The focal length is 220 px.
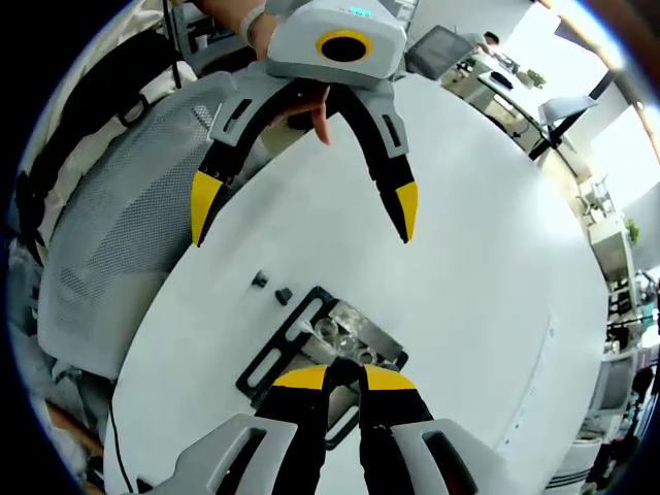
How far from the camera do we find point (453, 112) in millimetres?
400

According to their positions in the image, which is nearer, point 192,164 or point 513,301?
point 192,164

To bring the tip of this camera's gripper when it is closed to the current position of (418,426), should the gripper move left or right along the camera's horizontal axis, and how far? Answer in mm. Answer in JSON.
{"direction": "right", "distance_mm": 21}

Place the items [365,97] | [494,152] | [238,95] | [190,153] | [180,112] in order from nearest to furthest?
[238,95]
[365,97]
[180,112]
[190,153]
[494,152]

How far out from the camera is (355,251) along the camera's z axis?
0.861 ft

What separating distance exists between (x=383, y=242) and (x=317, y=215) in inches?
3.53

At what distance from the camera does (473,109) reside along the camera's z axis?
17.15 inches

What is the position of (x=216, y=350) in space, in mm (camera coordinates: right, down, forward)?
(-142, 103, 209)

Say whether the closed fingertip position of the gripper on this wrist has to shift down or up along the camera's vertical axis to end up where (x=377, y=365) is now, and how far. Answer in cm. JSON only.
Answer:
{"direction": "down", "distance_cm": 3.4}

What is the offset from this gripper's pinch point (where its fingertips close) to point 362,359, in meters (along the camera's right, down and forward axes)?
(0.017, 0.027, 0.057)

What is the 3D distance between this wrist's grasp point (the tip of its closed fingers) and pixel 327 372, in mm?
31

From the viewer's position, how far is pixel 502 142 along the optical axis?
0.408m

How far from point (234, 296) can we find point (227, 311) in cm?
2.0

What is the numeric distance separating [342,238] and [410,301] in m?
0.113

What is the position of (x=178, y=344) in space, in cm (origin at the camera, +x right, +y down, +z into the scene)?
(-19.7, 10.3, 20.2)

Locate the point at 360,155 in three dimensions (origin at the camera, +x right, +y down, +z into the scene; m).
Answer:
(0.032, -0.162, 0.307)

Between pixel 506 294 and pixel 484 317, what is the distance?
0.227 feet

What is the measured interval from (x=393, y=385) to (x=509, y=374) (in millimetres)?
328

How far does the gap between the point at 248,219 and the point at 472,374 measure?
0.370 m

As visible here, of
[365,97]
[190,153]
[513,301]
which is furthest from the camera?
[513,301]

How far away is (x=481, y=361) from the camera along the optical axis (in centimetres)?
24.2

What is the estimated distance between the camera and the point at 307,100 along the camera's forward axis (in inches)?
5.66

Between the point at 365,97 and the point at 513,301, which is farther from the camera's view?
the point at 513,301

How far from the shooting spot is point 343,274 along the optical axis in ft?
0.829

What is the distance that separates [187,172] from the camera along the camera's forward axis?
227mm

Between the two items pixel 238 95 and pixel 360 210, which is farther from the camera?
pixel 360 210

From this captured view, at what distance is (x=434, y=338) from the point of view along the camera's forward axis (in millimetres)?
244
